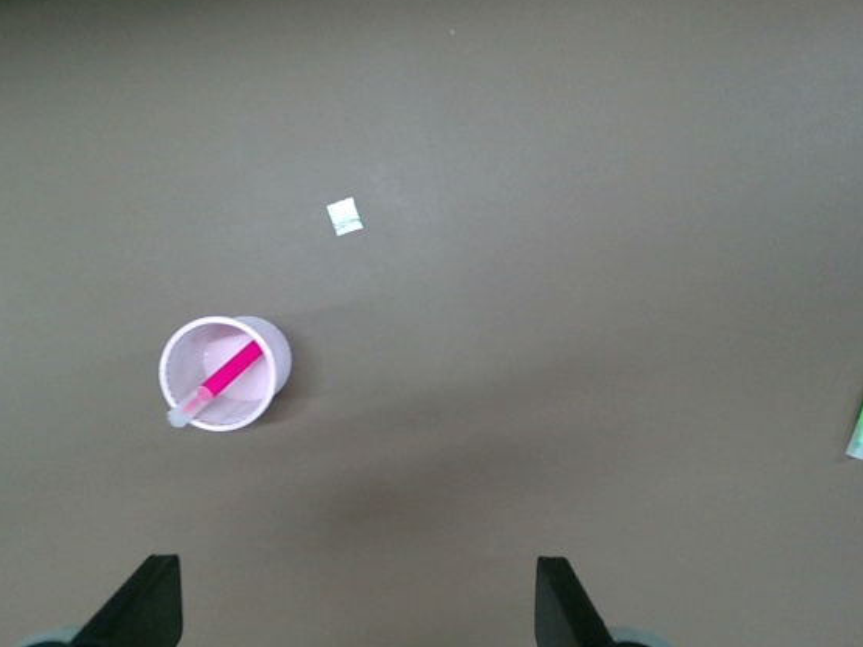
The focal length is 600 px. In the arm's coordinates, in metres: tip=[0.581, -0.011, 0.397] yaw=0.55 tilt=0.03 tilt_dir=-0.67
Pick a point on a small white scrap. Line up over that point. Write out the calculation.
Small white scrap: at (345, 217)
Where the gripper would land: (383, 360)
Gap right in the picture ≈ -0.033 m
Gap up in the picture ≈ 0.130 m
Picture right, in the arm's axes = (cos(yaw), sin(yaw)) = (cos(0.55), sin(0.55)) = (0.853, 0.523)
Picture up, in the arm's axes = (-sin(yaw), cos(yaw)) = (-0.523, 0.853)
Move = gap right * picture right + gap up * picture up = -0.033 * (0.853, 0.523) + 0.130 * (-0.523, 0.853) = (-0.096, 0.094) m
New position = tip + move = (0.581, -0.011) + (-0.096, 0.094) = (0.485, 0.083) m
Length of the move = sqrt((-0.096)^2 + 0.094^2) = 0.134 m
Already lined up (within 0.02 m)? 0.134 >= 0.02, so no
